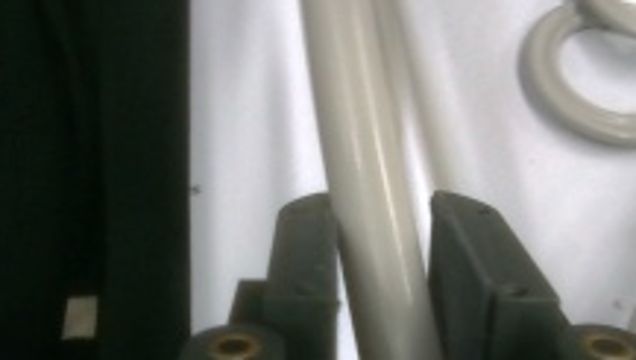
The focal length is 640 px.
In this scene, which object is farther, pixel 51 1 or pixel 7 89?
pixel 51 1

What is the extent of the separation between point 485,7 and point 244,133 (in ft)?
0.35

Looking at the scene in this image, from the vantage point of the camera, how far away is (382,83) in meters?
0.11

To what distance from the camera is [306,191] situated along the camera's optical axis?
215 millimetres

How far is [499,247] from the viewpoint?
86 millimetres

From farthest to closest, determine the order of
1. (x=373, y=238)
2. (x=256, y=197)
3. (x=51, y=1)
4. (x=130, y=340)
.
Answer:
(x=51, y=1), (x=130, y=340), (x=256, y=197), (x=373, y=238)

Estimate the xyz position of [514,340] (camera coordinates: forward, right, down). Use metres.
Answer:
(0.075, 0.024, 0.019)

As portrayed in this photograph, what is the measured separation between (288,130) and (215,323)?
0.234 ft

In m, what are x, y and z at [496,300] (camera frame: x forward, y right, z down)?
(0.075, 0.021, 0.014)

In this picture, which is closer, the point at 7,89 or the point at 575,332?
the point at 575,332

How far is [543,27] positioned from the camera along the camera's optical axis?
238 mm

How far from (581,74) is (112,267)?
0.20 meters

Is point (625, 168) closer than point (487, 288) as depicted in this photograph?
No

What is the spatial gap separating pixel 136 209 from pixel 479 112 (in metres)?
0.15

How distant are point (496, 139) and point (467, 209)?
0.13 meters

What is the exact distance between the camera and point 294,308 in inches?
2.94

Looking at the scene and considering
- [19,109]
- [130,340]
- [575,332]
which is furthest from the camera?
[19,109]

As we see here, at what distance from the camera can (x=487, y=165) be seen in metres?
0.22

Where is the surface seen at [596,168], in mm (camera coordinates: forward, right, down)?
(219, 96, -4)

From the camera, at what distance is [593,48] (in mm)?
240

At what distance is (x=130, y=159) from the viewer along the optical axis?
0.951ft

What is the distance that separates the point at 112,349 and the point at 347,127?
0.19m

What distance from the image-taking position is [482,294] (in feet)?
0.26
